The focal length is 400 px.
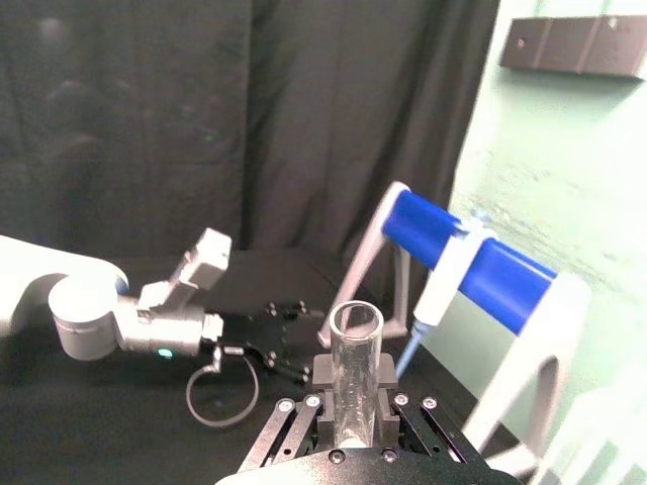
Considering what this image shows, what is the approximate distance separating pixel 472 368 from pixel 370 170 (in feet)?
1.79

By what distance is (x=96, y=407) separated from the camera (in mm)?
472

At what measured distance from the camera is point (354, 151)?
2.899 ft

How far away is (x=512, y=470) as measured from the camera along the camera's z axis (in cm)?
47.5

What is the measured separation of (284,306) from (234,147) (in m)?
0.40

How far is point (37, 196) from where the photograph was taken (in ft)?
2.30

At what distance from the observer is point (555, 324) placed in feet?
1.15

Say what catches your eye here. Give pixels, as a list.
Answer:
- test tube (354, 379)

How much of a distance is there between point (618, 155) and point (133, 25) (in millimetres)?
824

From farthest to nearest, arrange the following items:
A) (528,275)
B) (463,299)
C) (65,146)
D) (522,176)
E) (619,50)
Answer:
1. (463,299)
2. (522,176)
3. (65,146)
4. (619,50)
5. (528,275)

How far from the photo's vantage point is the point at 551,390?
41.5cm

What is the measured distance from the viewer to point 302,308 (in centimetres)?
52.4

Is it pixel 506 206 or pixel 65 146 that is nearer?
pixel 65 146

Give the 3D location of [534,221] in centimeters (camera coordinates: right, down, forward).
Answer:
(42.8, -4.4, 80.0)

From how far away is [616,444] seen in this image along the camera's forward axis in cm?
32.2

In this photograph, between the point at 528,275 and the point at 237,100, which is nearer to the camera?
the point at 528,275

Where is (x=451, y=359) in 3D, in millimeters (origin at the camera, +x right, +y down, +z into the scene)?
(336, 303, 1037)

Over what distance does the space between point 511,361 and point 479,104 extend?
693 mm
